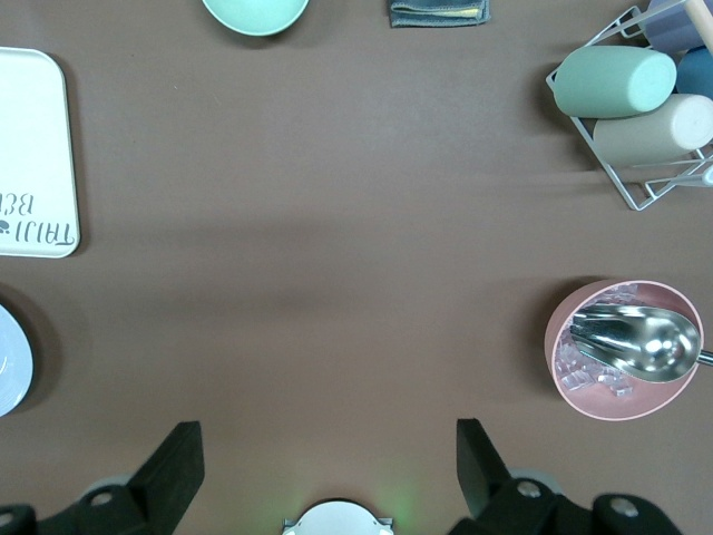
Operator: How far away from the viewer does pixel (109, 47) sit?
Robot: I'd estimate 54.0 cm.
Operator: How far away from the viewer does pixel (95, 47) sit?
Robot: I'd estimate 53.9 cm.
Operator: How far away from the viewer does pixel (425, 443) sit?
Robot: I'd estimate 67.9 cm.
Operator: How far away from the viewer does pixel (475, 71) sit?
Robot: I'd estimate 55.2 cm.
Operator: How far away from the viewer does pixel (228, 446) sit?
Robot: I'd estimate 67.7 cm.
Operator: How far away from the viewer does pixel (570, 108) sit?
Robot: I'd estimate 50.4 cm.
